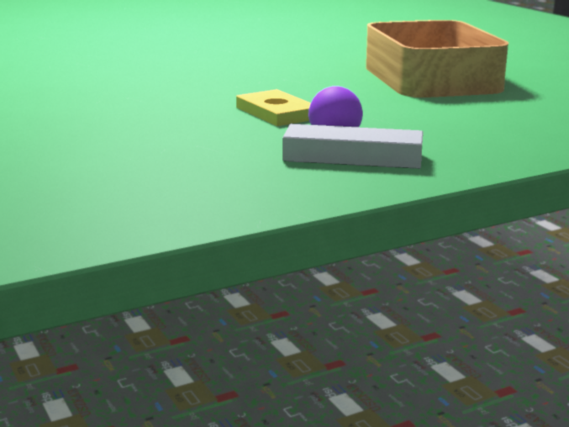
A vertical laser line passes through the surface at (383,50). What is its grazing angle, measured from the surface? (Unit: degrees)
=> 0 degrees
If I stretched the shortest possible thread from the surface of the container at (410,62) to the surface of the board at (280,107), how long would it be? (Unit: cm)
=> 10.4 cm
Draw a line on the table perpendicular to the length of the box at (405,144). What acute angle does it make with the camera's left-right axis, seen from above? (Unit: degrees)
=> 81 degrees
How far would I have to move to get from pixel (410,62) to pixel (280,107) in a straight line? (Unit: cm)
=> 13.6 cm
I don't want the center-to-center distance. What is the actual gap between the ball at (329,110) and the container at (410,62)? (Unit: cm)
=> 12.6 cm
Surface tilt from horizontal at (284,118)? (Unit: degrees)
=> 90 degrees
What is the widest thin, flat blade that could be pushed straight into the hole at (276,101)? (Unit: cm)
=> 2.0 cm
